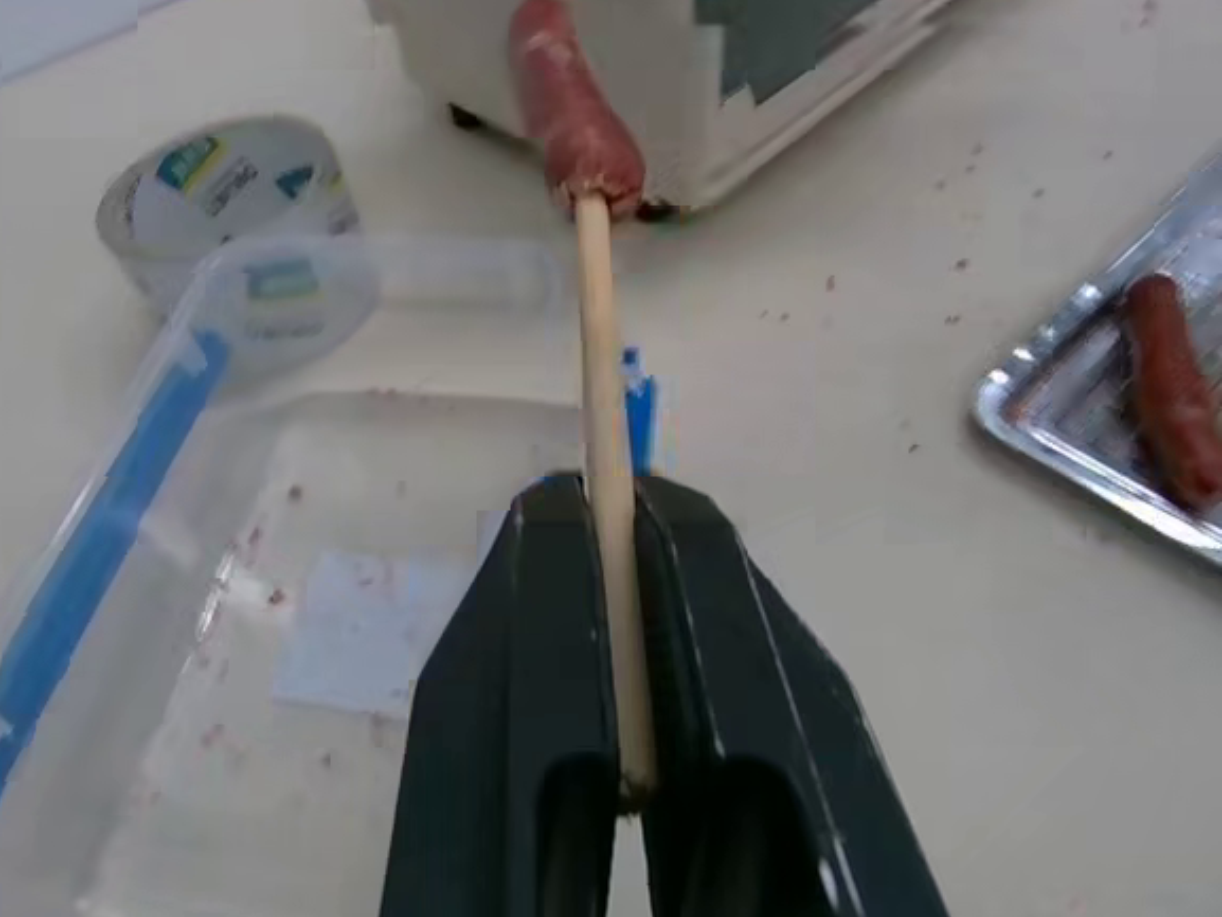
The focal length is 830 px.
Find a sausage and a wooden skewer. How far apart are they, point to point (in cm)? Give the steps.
Sausage: pixel (570, 123), depth ≈ 13.2 cm
Wooden skewer: pixel (606, 422), depth ≈ 9.3 cm
Difference across the image ≈ 4.9 cm
Depth difference = 13.2 - 9.3 = 3.9 cm
Total distance = √(difference across the image² + depth difference²) = √(4.9² + 3.9²) = 6.3 cm
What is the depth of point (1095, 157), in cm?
34.3
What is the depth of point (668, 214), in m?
0.36
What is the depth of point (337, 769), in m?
0.23
